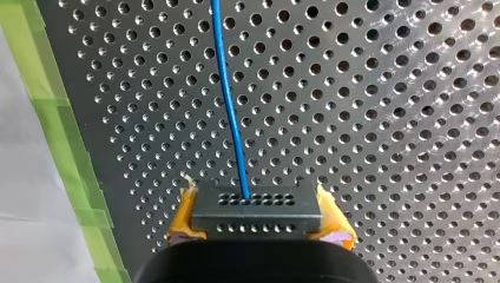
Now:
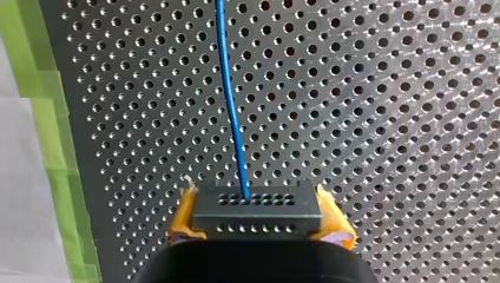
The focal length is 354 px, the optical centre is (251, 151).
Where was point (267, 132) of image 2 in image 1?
[304, 36]
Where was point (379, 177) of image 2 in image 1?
[458, 93]
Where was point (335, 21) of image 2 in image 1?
out of view
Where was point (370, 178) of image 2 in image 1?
[446, 96]
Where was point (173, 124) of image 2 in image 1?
[178, 32]
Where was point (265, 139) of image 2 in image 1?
[302, 47]
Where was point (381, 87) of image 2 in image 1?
out of view
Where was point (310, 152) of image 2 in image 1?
[364, 62]
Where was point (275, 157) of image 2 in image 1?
[314, 72]
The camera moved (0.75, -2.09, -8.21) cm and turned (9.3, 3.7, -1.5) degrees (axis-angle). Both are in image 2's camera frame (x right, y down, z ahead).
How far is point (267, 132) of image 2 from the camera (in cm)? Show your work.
In image 1: (304, 36)
Lens distortion: small
Without the rotation = (304, 36) rotated by (-9.3, -3.7, 1.5) degrees = (281, 99)
Disparity in y = 99 - 132 = -33 px
Pixels from centre = 99 - 151 = -52 px
Depth = (focal length * move down - pixels from centre * move ahead) / disparity = (354 * (-2.09) - (-52) * (-8.21)) / (-33) = (-739.86 - 426.92) / (-33) = -1166.78 / (-33) = 35.4 cm
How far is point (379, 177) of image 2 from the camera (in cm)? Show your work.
In image 1: (458, 93)
Lens distortion: small
Without the rotation = (458, 93) rotated by (-9.3, -3.7, 1.5) degrees = (427, 157)
Disparity in x = 427 - 379 = 48 px
Pixels from centre = 427 - 251 = 176 px
Depth = (focal length * move right - pixels from centre * move ahead) / disparity = (354 * 0.75 - 176 * (-8.21)) / 48 = (265.5 - (-1444.96)) / 48 = 1710.46 / 48 = 35.6 cm
